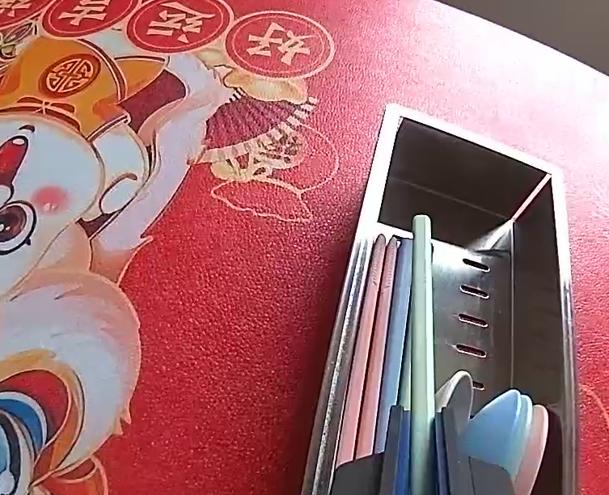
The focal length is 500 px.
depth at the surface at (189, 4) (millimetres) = 322
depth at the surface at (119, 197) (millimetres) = 222
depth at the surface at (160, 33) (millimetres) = 297
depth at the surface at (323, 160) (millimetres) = 257
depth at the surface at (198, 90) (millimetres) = 272
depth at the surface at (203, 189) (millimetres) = 233
